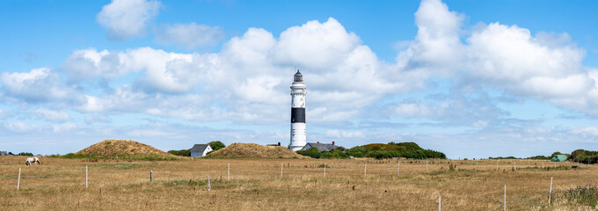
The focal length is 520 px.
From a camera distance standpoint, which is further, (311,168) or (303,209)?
(311,168)

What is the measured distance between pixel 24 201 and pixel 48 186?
791 cm

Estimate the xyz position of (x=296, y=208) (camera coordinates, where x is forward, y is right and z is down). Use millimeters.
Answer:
(25891, -109, 5122)

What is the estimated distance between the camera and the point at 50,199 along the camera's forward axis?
93.3ft

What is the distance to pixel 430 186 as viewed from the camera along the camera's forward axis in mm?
38281

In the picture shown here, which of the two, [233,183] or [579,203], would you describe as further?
[233,183]

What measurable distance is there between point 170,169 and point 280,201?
3451cm

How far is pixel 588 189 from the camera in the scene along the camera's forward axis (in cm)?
3003

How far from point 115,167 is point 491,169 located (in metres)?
45.5

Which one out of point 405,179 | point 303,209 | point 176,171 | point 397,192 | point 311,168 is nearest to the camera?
point 303,209

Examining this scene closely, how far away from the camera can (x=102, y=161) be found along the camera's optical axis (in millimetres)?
73000

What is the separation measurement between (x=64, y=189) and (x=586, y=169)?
62060 millimetres

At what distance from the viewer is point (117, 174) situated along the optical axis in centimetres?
4556

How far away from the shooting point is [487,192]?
112ft

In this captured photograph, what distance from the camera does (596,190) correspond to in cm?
3017

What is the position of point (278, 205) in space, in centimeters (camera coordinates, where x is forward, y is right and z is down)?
(2703, -107, 517)

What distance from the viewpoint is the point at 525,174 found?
53.8m

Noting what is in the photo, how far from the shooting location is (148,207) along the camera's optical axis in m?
25.5

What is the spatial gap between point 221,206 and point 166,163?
48986mm

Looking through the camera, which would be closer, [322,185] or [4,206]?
[4,206]

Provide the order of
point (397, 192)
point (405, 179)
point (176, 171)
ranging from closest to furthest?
point (397, 192) < point (405, 179) < point (176, 171)

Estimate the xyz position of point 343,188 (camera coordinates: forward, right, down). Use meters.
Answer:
(36.28, 3.08, 5.77)

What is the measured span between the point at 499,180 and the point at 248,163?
138 feet
